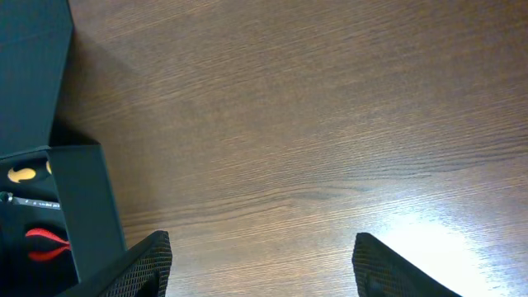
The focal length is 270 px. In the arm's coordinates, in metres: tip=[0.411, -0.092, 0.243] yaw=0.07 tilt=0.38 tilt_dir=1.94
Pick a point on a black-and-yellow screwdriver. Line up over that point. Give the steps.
Black-and-yellow screwdriver: at (31, 170)
Where the gripper would land: (285, 161)
Gap right in the picture: about -0.341 m
Gap up in the picture: about -0.016 m
Picture right, in the arm's axes = (cos(yaw), sin(yaw)) = (cos(0.07), sin(0.07)) = (0.998, 0.070)
Picture up, in the arm's axes = (-sin(yaw), cos(yaw)) = (-0.070, 0.998)
Move = gap right * picture right + gap up * picture up = -0.341 * (0.998, 0.070) + (-0.016) * (-0.070, 0.998) = (-0.339, -0.040) m
Goal = tip + move = (0.411, -0.092) + (-0.339, -0.040) = (0.072, -0.132) m
Distance to move = sqrt((-0.339)^2 + (-0.040)^2) = 0.341 m
Lined up already (within 0.02 m)? 0.341 >= 0.02, so no
